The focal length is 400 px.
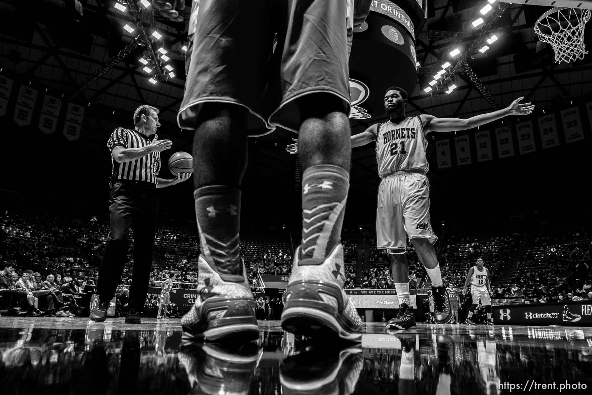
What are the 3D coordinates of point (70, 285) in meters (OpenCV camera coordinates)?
(-4.96, 1.94, 8.73)

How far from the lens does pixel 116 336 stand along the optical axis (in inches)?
39.6

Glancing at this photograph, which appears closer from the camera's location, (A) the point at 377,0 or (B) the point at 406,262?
(B) the point at 406,262

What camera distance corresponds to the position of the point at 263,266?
57.6 ft

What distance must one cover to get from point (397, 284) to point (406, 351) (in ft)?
7.55

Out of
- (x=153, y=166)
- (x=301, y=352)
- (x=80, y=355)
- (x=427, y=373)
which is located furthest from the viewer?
(x=153, y=166)

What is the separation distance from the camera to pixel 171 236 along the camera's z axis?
1903 centimetres

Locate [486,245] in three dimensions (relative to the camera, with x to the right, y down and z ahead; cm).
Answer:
(861, 218, 1792)

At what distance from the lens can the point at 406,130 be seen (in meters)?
3.23

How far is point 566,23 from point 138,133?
8.84 m

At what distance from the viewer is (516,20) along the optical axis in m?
10.8

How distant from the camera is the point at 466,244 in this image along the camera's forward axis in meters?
18.5

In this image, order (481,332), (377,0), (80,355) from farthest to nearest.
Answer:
(377,0) > (481,332) > (80,355)

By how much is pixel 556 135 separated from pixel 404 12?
31.9 feet

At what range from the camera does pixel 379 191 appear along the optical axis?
10.7 ft

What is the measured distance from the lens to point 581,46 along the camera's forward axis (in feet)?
17.8

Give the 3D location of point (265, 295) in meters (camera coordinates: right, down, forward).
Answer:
(-0.87, 2.82, 11.40)

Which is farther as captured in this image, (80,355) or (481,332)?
(481,332)

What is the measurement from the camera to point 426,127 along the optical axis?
10.7ft

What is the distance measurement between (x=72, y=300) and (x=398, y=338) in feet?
29.1

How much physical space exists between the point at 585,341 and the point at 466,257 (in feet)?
58.3

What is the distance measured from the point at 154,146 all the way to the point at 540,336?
2522 millimetres
